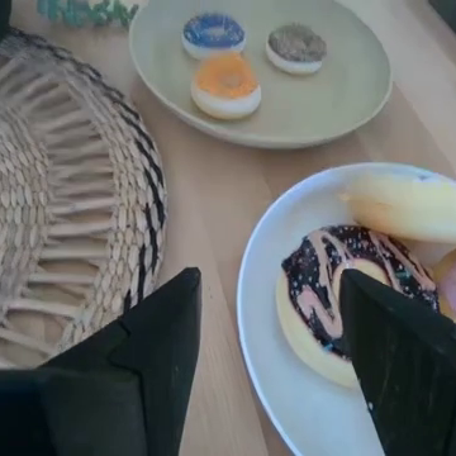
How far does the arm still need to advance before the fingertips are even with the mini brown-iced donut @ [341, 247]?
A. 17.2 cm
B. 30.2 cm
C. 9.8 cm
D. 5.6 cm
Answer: C
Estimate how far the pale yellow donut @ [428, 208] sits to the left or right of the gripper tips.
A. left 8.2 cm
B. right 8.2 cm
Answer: B
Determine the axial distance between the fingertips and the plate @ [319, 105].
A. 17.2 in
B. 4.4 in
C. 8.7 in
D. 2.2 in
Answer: C
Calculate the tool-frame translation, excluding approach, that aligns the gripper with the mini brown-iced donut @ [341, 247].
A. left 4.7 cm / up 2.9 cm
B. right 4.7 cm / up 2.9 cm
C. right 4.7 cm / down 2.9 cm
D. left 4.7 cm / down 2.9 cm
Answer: C
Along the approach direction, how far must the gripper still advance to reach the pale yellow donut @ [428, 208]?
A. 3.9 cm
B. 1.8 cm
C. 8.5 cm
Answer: C
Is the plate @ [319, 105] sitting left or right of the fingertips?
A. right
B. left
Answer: A
